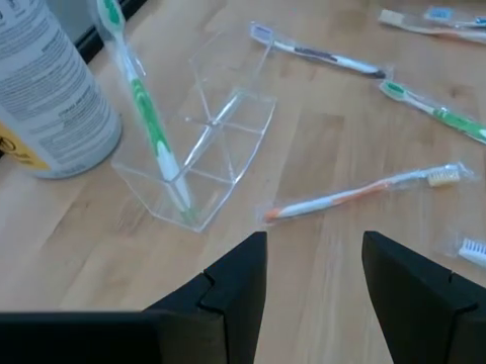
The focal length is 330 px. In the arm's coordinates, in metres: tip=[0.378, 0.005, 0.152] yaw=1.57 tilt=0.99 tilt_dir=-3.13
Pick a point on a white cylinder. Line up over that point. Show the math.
White cylinder: pixel (26, 82)
Going straight down, the gripper lands at: (302, 342)
Offset right in the image ≈ -0.205 m
Offset up in the image ≈ 0.159 m
Image right, in the arm's axes = (cos(yaw), sin(yaw)) = (cos(1.57), sin(1.57)) = (0.001, 1.000)
Image up, in the arm's axes = (-sin(yaw), cos(yaw)) = (-1.000, 0.001)
Move = offset right × image right + offset up × image up = -0.205 × (0.001, 1.000) + 0.159 × (-1.000, 0.001) = (-0.159, -0.205) m
Goal = tip + move = (0.378, 0.005) + (-0.159, -0.205) = (0.219, -0.200) m
Length of the move = √((-0.159)² + (-0.205)²) = 0.259 m
Lined up before the move (within 0.02 m)? 0.259 ≥ 0.02, so no
